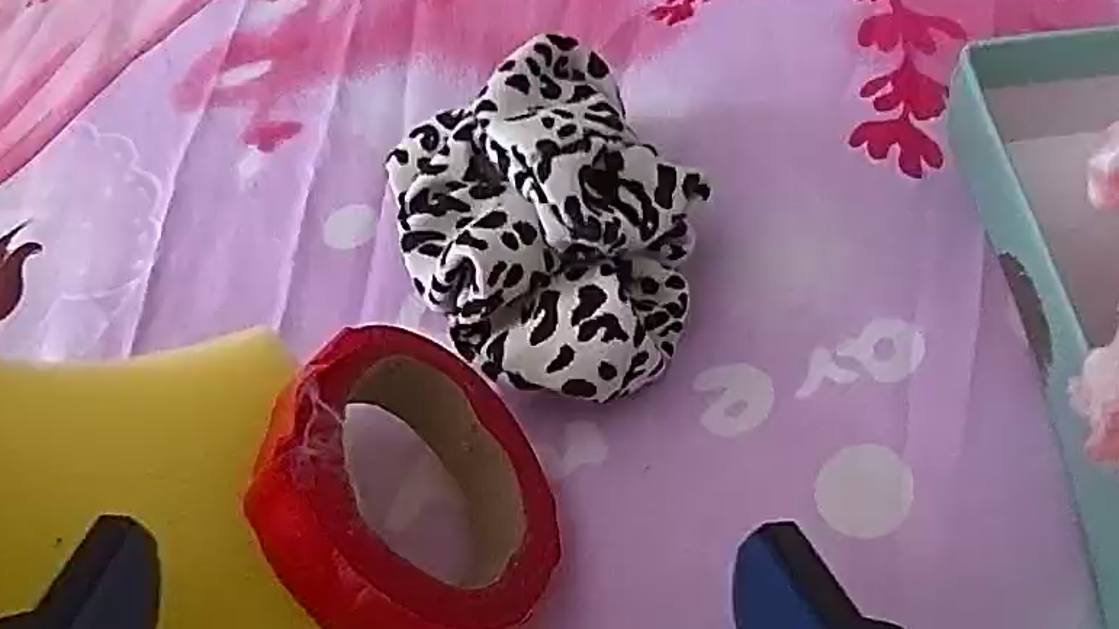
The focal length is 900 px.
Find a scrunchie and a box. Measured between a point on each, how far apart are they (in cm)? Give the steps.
Scrunchie: pixel (555, 236), depth ~ 15.4 cm
Box: pixel (1005, 192), depth ~ 14.6 cm
Offset in the image plane ~ 8.9 cm
Depth offset = 15.4 - 14.6 = 0.8 cm
Distance = sqrt(offset in the image plane**2 + depth offset**2) = sqrt(8.9**2 + 0.8**2) = 8.9 cm
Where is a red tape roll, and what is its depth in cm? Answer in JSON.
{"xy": [410, 497], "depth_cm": 16.9}
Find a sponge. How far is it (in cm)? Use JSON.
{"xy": [47, 468], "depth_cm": 12.9}
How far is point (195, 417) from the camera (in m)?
0.144
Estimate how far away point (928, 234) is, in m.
0.172
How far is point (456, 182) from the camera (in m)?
0.180
